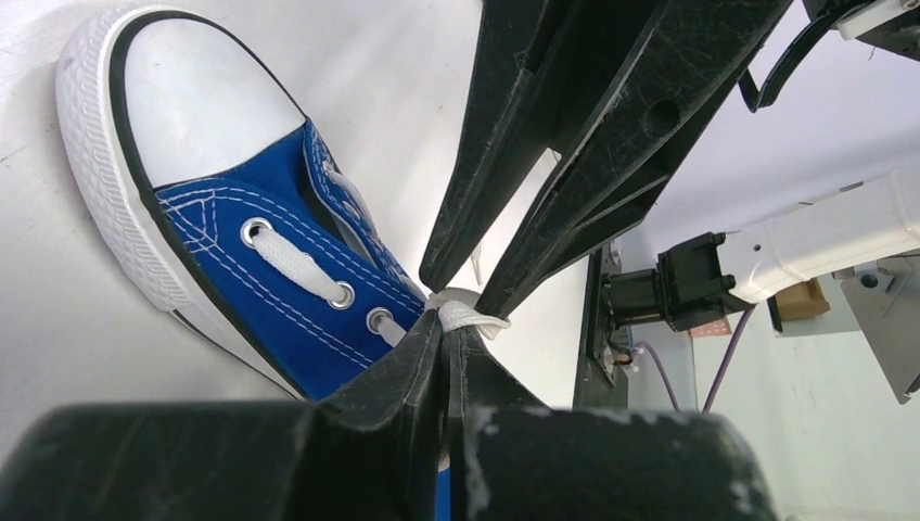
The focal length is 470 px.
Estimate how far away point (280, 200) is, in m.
0.15
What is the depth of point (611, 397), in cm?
51.8
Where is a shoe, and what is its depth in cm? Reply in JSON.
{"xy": [228, 211], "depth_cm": 14.1}
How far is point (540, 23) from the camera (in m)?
0.12
